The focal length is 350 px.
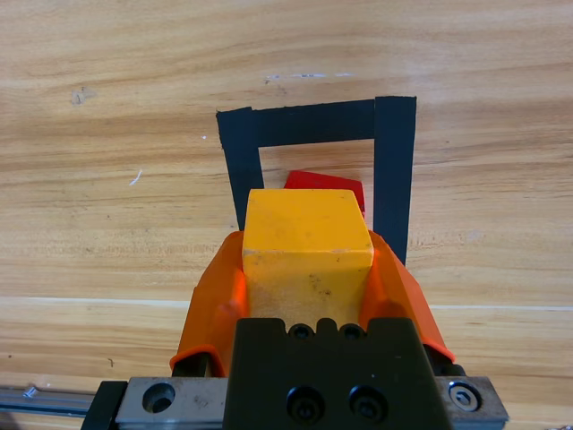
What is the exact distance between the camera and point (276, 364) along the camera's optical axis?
0.072 metres

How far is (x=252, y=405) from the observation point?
0.211ft

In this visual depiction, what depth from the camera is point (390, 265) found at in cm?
11.7

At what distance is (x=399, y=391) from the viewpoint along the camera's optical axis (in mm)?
67

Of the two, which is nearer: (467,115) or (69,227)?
(467,115)

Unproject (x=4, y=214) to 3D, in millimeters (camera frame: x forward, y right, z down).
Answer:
(243, -197, -6)

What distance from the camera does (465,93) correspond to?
6.52 inches

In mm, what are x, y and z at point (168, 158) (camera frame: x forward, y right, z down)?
(204, -69, -38)

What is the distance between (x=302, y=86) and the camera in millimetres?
175

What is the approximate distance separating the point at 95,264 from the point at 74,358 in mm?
117

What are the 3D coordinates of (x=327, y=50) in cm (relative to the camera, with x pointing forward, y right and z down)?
(16.6, 1.9, -8.2)

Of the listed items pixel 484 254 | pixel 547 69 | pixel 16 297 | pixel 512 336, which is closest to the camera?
pixel 547 69

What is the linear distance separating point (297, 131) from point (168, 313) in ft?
0.555

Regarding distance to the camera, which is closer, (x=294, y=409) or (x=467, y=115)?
(x=294, y=409)

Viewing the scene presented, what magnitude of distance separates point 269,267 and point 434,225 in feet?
0.404

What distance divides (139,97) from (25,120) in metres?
0.078

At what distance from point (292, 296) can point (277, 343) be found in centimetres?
4.8

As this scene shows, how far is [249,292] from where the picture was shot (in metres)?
0.123

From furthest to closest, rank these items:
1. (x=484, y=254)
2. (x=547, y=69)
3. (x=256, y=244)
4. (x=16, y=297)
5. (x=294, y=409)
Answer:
(x=16, y=297) > (x=484, y=254) > (x=547, y=69) > (x=256, y=244) > (x=294, y=409)

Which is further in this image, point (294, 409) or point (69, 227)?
point (69, 227)

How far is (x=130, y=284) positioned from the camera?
0.256m

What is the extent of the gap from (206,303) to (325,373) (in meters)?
0.046

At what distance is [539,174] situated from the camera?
6.99 inches
